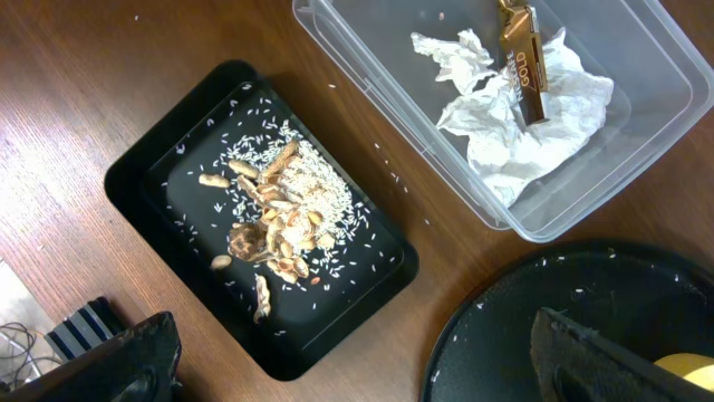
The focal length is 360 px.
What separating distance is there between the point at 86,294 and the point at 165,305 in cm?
8.7

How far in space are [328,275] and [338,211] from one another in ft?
0.22

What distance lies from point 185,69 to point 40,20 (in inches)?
6.31

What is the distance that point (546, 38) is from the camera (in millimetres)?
361

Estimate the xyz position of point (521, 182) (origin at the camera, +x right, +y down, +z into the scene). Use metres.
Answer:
(0.161, -0.020, 0.355)

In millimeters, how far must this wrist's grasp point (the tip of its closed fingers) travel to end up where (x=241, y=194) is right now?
298

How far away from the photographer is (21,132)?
0.38m

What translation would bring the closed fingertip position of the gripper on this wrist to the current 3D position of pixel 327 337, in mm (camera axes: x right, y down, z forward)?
(-31, 106, 279)

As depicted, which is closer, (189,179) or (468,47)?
(468,47)

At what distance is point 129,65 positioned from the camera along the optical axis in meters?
0.38

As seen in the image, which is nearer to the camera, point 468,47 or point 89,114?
point 468,47

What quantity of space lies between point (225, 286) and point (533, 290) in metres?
0.32

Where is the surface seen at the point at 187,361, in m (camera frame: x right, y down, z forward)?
(-0.183, 0.170, 0.386)

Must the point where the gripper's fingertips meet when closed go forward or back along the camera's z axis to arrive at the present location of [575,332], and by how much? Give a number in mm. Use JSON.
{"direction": "back", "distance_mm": 17}

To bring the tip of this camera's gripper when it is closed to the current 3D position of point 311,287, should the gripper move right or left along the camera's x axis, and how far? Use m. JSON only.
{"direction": "left", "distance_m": 0.047}

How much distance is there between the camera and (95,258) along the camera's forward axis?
15.10 inches

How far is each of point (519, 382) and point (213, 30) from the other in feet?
1.61

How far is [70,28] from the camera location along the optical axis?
14.80 inches

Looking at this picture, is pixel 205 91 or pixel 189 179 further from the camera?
pixel 189 179

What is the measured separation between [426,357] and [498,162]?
0.22 meters

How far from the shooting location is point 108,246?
1.257ft

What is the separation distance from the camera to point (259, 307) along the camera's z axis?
374mm

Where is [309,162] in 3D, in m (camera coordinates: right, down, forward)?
(-0.049, -0.041, 0.368)

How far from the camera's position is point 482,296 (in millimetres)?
377

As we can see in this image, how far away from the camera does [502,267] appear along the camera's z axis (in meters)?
0.38
